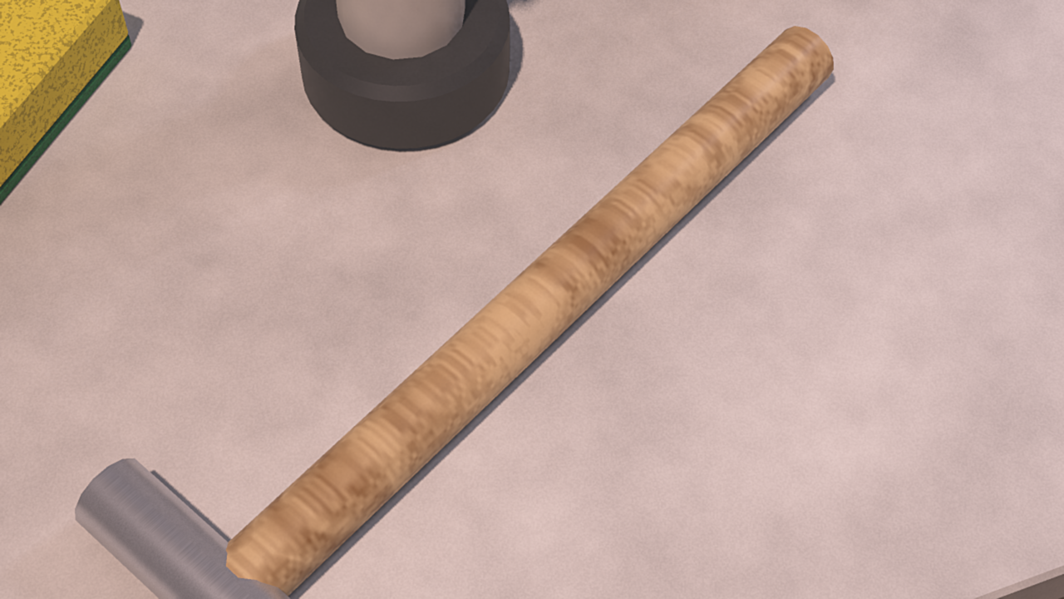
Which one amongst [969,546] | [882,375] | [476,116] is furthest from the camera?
[476,116]

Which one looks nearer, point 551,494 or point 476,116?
point 551,494

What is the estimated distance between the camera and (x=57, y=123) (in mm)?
605

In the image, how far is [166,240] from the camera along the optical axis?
58.3 cm

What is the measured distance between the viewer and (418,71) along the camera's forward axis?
0.583 metres

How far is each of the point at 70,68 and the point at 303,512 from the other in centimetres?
20.9

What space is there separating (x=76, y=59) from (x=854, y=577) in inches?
13.31

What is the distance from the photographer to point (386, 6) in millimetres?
563

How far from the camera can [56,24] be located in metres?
0.596

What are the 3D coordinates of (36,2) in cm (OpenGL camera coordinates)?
(-18.6, 11.1, -60.2)

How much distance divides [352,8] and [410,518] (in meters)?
0.184

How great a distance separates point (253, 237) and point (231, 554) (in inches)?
5.46

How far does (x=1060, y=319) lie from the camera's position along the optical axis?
22.45 inches

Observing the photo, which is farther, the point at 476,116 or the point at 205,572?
the point at 476,116

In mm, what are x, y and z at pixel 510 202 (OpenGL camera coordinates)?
(-8, 36, -595)

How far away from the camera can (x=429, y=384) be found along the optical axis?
0.522 m

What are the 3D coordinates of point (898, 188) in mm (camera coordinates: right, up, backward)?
(138, 42, -602)

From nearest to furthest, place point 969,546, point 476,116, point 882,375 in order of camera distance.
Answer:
point 969,546, point 882,375, point 476,116

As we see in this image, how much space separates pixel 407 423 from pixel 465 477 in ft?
0.103

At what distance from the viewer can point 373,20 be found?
1.876 ft

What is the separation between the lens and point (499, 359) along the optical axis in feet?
1.743
